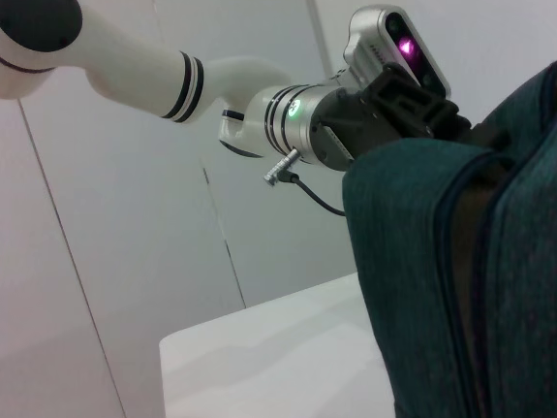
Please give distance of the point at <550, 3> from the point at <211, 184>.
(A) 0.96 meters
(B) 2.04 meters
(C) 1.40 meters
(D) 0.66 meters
(A) 0.96 meters
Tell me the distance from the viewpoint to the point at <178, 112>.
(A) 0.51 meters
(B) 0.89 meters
(A) 0.51 meters
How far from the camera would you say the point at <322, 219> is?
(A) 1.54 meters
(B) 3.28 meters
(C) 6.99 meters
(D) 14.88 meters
(A) 1.54 meters
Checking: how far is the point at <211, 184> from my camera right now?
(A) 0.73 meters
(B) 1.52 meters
(B) 1.52 meters
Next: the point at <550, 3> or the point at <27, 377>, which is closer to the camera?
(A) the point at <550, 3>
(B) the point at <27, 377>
(A) the point at <550, 3>
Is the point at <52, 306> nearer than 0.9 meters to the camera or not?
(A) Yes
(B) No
(B) No
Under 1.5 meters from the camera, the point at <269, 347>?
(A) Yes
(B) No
(A) Yes
